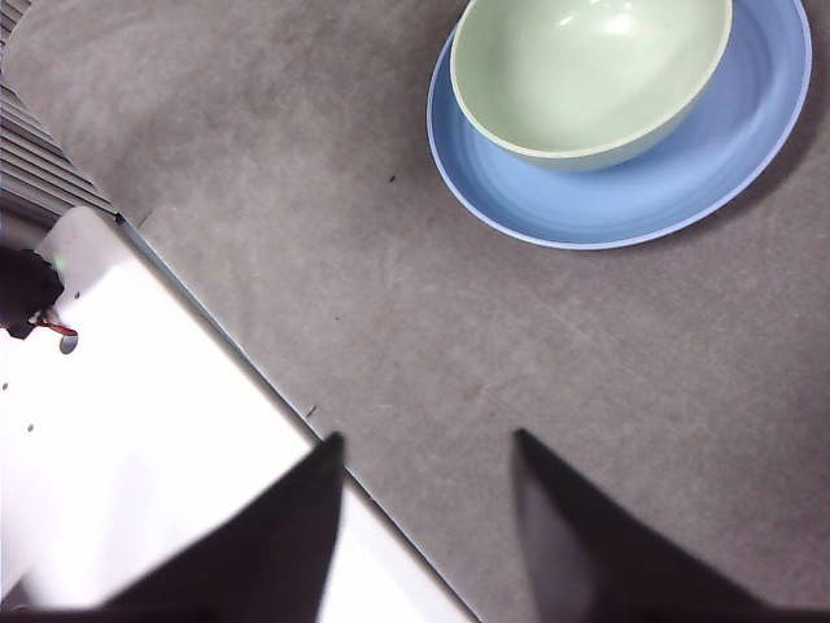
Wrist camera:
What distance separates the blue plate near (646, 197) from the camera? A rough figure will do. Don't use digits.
thirty-two centimetres
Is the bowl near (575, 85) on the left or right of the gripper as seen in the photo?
right
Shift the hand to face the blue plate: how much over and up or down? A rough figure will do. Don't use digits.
twelve centimetres to the right, one centimetre up
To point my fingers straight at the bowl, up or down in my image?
up
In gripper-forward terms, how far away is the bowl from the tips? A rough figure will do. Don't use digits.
twenty-seven centimetres
